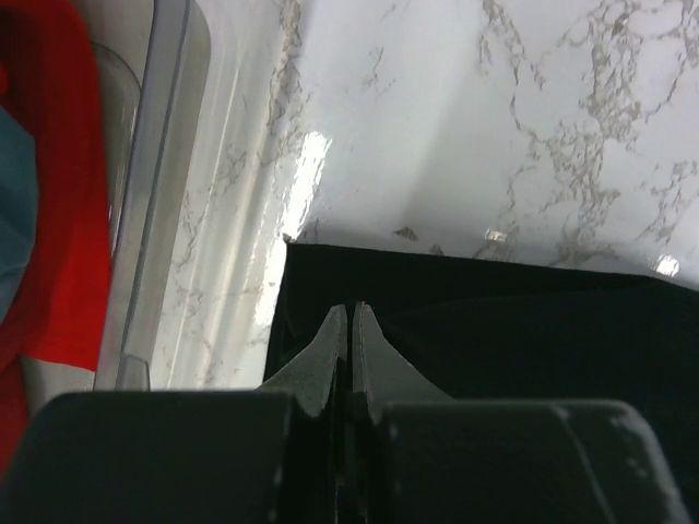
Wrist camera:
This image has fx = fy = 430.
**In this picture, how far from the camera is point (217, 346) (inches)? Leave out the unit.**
10.6

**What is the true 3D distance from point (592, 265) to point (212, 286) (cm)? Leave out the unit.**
21.7

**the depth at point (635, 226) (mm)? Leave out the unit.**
224

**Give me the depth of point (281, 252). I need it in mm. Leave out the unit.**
246

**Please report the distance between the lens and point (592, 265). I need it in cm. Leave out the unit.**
23.3

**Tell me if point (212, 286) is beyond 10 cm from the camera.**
yes

